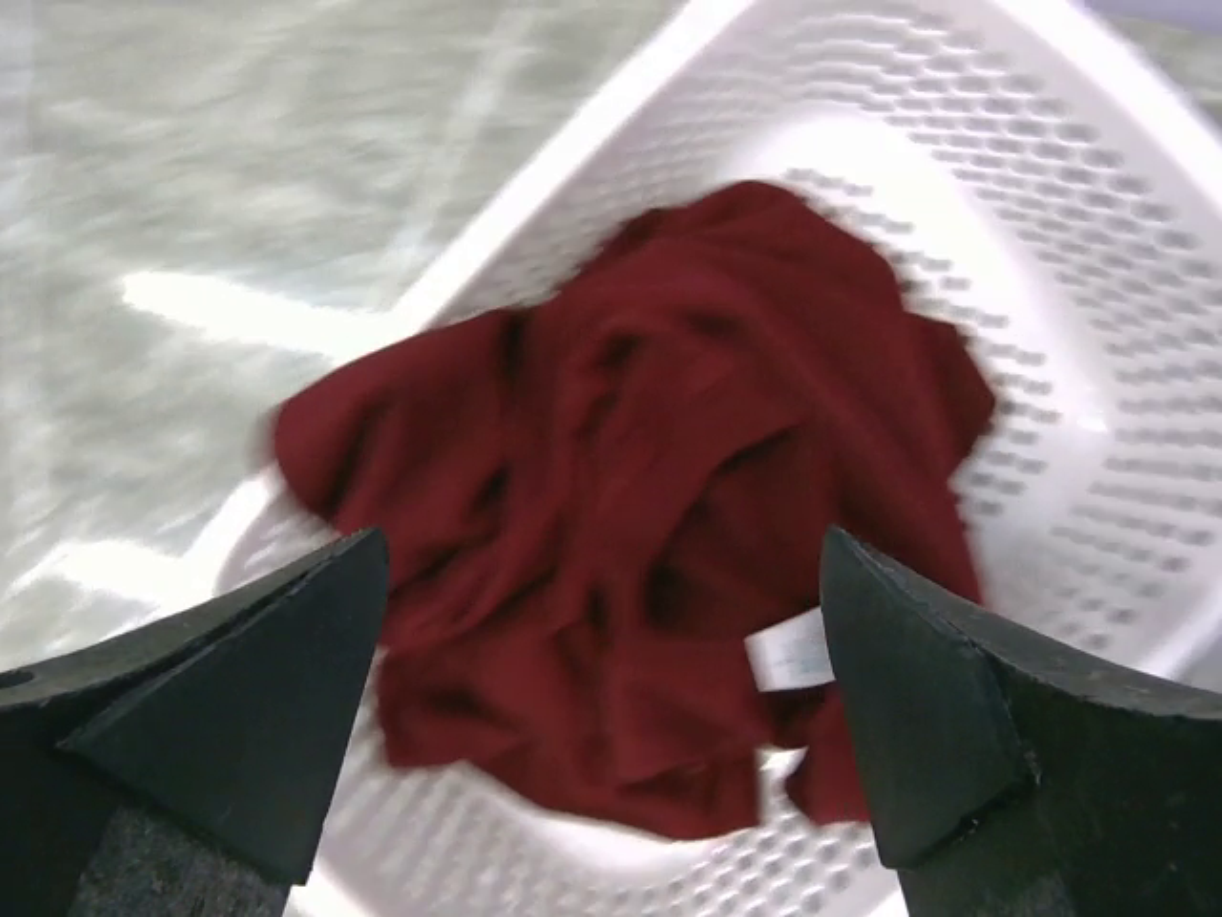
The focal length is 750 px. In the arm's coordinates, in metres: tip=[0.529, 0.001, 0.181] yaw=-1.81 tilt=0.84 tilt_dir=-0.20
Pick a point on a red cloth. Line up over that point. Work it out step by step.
Red cloth: pixel (604, 476)
Spot straight below the gripper: (618, 511)
Offset right in the picture ≈ -0.004 m
Offset up in the picture ≈ 0.009 m
Picture right, in the arm's axes = (cos(yaw), sin(yaw)) = (cos(-1.81), sin(-1.81)) = (-0.237, -0.972)
Picture up, in the arm's axes = (-sin(yaw), cos(yaw)) = (0.972, -0.237)
Move = offset right × picture right + offset up × picture up = -0.004 × (-0.237, -0.972) + 0.009 × (0.972, -0.237) = (0.010, 0.002) m
Goal = tip + move = (0.529, 0.001) + (0.010, 0.002) = (0.539, 0.003) m
Length of the move = √(0.010² + 0.002²) = 0.010 m
Lined up before moving (within 0.02 m)? 0.010 < 0.02, so yes
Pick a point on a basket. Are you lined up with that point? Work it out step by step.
Basket: pixel (995, 138)
Spot straight below the gripper: (618, 511)
Offset right in the picture ≈ 0.126 m
Offset up in the picture ≈ 0.123 m
Picture right, in the arm's axes = (cos(yaw), sin(yaw)) = (cos(-1.81), sin(-1.81)) = (-0.237, -0.972)
Picture up, in the arm's axes = (-sin(yaw), cos(yaw)) = (0.972, -0.237)
Move = offset right × picture right + offset up × picture up = 0.126 × (-0.237, -0.972) + 0.123 × (0.972, -0.237) = (0.090, -0.152) m
Goal = tip + move = (0.529, 0.001) + (0.090, -0.152) = (0.619, -0.151) m
Length of the move = √(0.090² + (-0.152)²) = 0.177 m
Lined up (within 0.02 m)? 0.177 ≥ 0.02, so no
